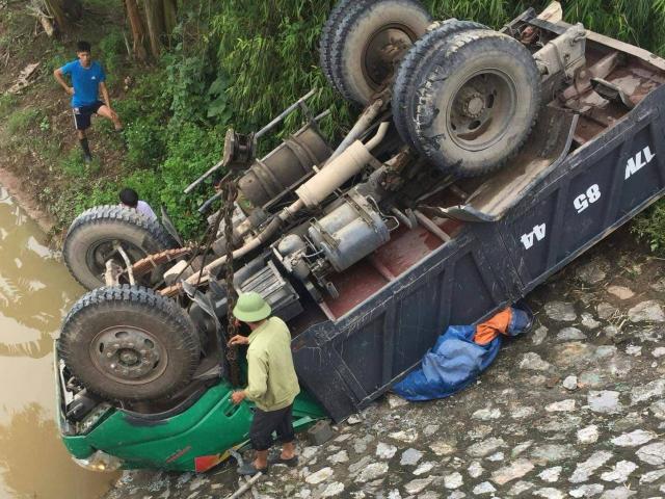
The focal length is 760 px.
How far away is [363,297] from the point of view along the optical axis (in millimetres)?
4980

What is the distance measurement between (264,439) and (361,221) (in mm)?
1538

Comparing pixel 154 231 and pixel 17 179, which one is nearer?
pixel 154 231

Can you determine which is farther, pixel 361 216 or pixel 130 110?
pixel 130 110

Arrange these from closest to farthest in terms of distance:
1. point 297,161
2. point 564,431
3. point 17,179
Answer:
1. point 564,431
2. point 297,161
3. point 17,179

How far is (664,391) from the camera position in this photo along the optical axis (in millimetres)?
4531

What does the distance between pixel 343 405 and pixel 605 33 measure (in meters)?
3.80

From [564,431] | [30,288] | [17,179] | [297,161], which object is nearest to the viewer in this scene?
[564,431]

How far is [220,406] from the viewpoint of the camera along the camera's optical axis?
4.96 metres

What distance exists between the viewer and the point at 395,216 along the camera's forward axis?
16.8 ft

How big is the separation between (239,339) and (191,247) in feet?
4.57

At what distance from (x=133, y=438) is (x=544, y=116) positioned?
350 centimetres

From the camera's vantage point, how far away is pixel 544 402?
485cm

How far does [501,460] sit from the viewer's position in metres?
4.44

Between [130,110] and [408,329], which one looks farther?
[130,110]

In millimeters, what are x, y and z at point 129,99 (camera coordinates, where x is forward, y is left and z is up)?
(9555, 2567, 1897)

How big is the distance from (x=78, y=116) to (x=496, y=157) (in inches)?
222

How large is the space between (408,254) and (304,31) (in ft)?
10.3

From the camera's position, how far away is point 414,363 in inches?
206

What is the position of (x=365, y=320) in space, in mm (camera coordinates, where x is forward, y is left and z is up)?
(4820, -209, -454)

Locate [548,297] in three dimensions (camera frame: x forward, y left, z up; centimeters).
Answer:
(569, -162, -36)

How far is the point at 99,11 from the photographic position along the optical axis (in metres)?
11.3

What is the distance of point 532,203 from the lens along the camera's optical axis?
194 inches
